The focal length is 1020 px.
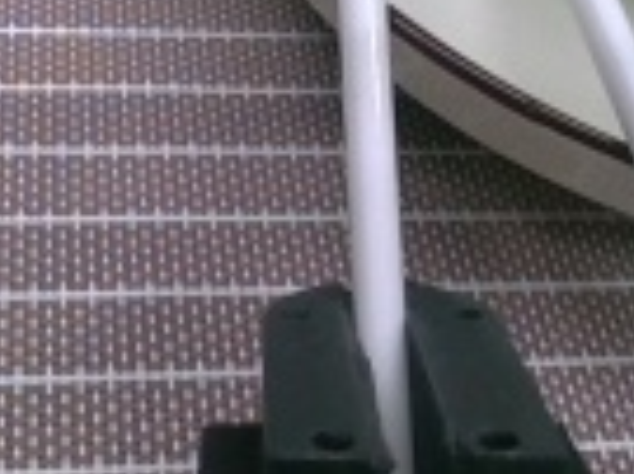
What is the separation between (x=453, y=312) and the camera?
10.1 centimetres

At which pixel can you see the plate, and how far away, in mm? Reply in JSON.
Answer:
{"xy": [490, 82], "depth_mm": 109}

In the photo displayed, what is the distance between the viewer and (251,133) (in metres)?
0.157

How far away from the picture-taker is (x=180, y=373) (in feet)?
0.426

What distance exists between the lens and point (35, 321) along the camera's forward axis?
0.430 ft

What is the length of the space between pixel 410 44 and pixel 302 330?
3.6 cm

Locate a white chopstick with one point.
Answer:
(363, 175)

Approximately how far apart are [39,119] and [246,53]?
36 mm

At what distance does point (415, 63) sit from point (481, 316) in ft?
0.114

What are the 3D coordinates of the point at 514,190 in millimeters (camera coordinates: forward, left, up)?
(159, -30, 7)

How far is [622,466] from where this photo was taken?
0.132m

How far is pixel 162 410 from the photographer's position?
0.415ft

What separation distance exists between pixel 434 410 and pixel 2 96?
0.317ft

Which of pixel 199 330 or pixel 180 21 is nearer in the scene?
pixel 199 330

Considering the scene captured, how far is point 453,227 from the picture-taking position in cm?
15.3

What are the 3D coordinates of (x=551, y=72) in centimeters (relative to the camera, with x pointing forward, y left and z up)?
(16.5, -3.7, 2.6)

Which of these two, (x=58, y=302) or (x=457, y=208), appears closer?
(x=58, y=302)

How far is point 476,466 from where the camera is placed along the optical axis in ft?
0.248
